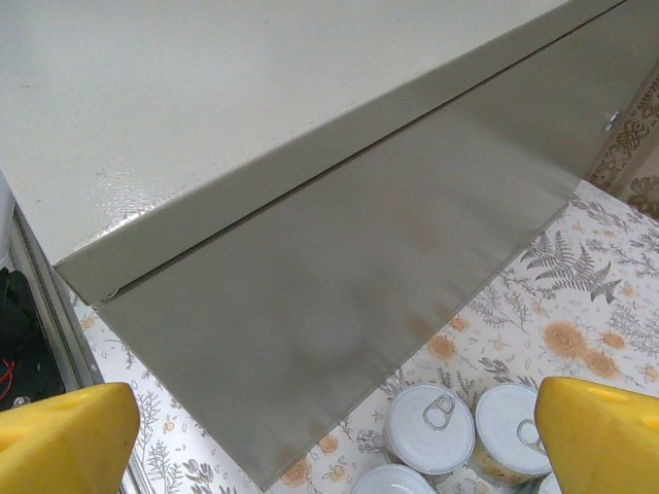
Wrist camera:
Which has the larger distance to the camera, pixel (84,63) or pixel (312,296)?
pixel (312,296)

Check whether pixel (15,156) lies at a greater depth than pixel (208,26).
no

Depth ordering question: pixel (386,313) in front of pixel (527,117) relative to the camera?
no

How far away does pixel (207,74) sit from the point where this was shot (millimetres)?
146

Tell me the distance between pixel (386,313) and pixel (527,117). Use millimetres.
156

